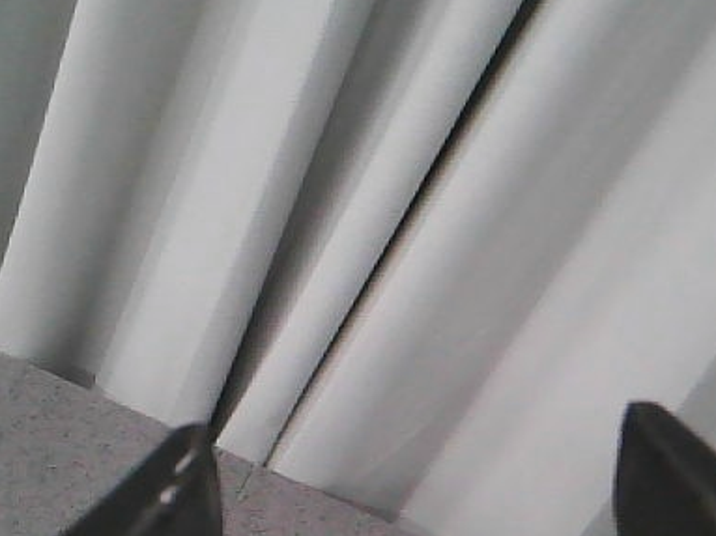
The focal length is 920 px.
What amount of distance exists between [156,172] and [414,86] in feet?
0.665

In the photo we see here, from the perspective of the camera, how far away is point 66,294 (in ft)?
2.308

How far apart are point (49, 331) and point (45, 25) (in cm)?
22.8

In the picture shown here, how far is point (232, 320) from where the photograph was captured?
2.187ft

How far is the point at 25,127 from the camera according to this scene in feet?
2.243

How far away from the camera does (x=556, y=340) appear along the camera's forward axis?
2.157 feet

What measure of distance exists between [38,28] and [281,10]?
190mm

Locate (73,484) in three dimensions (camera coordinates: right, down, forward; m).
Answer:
(-0.189, 0.145, 0.638)

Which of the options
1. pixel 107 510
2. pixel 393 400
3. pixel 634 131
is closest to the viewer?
pixel 107 510

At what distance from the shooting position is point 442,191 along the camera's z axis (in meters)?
0.597

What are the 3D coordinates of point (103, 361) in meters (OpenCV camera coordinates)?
(-0.197, 0.072, 0.736)

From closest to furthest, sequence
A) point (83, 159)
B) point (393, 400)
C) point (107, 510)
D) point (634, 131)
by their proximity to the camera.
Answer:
point (107, 510) → point (634, 131) → point (83, 159) → point (393, 400)

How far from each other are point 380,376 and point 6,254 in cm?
28.5

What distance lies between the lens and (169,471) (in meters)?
0.099

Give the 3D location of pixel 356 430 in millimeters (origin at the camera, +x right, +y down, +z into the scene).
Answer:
(-1, 122, 698)

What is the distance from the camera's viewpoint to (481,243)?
0.616 meters

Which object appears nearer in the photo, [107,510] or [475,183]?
[107,510]

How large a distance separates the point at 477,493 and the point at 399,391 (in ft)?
0.384

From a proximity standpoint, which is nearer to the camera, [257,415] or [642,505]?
[642,505]

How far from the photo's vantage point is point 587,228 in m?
0.623

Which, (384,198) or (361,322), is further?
(361,322)

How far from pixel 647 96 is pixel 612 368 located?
0.193 metres

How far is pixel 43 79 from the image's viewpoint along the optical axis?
26.16 inches
